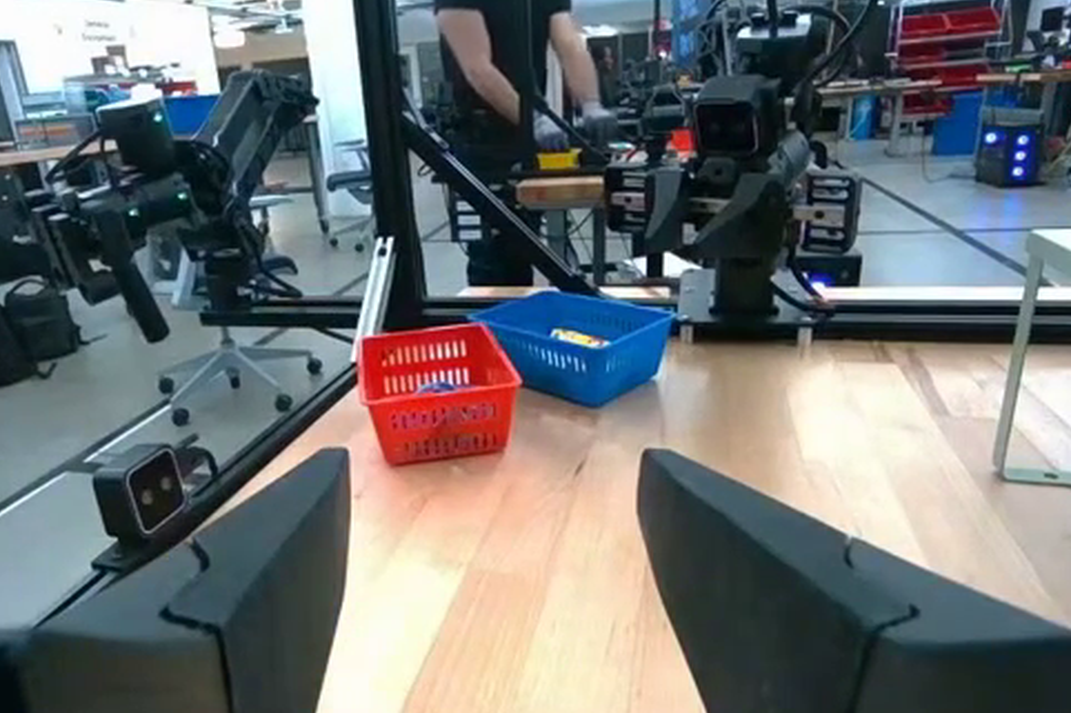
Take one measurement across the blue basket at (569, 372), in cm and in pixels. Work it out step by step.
True size ~ 14.5 cm
Edges: (491, 330), (659, 365)
Size in the image = sqrt((659 - 491)**2 + (365 - 330)**2) = 172 px
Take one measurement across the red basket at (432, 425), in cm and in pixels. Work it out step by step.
True size ~ 10.7 cm
Edges: (364, 403), (518, 383)
Size in the image = sqrt((518 - 364)**2 + (403 - 383)**2) = 155 px
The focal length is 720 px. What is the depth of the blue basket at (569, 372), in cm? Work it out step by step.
Depth = focal length * true size / size in the image = 720 * 14.5 / 172 = 60.7 cm
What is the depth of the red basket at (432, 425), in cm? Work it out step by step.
Depth = focal length * true size / size in the image = 720 * 10.7 / 155 = 49.7 cm
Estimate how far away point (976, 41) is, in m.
4.424
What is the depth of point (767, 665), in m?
0.073
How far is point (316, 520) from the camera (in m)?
0.085
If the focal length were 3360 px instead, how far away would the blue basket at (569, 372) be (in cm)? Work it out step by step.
Depth = focal length * true size / size in the image = 3360 * 14.5 / 172 = 283.3 cm
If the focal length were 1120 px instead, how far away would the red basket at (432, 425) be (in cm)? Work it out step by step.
Depth = focal length * true size / size in the image = 1120 * 10.7 / 155 = 77.3 cm
